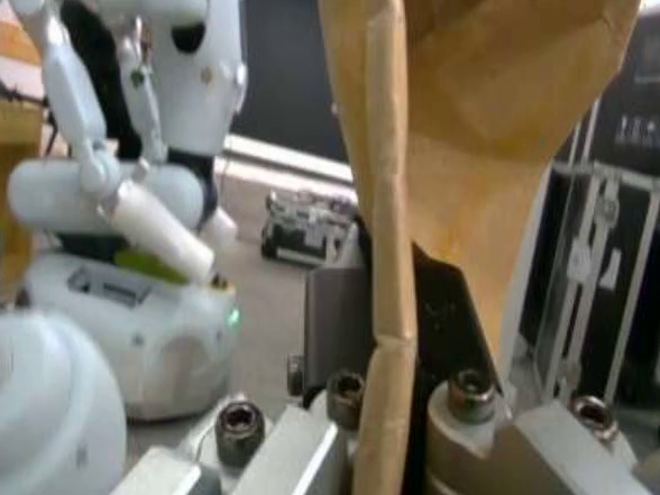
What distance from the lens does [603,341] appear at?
2064mm

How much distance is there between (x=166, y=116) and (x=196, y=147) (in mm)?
101

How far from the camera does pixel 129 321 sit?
134.3cm

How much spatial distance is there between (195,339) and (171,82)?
50.6 centimetres

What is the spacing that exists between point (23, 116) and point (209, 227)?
76.1 cm

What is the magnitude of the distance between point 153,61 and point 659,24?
2286 mm

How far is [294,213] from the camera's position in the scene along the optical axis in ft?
10.968

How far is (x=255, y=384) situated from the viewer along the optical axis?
1.766 metres

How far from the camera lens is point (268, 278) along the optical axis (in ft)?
9.596

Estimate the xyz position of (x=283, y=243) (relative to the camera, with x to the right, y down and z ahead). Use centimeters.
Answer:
(-29.2, -1.9, 335.6)

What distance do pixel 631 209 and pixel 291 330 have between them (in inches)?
53.54

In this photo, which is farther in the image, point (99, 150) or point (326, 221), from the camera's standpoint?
point (326, 221)

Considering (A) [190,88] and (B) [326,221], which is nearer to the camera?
(A) [190,88]

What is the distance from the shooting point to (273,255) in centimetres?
339.0

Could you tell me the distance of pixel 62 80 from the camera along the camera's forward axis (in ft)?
4.049

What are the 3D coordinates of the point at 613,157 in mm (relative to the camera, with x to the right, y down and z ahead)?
(1398, -333, 2711)

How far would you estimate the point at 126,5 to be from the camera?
1282 mm

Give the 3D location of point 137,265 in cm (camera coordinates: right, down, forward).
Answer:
(-53.9, 3.8, 151.4)

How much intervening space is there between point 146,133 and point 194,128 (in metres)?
0.190

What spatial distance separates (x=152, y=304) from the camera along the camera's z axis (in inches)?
55.11
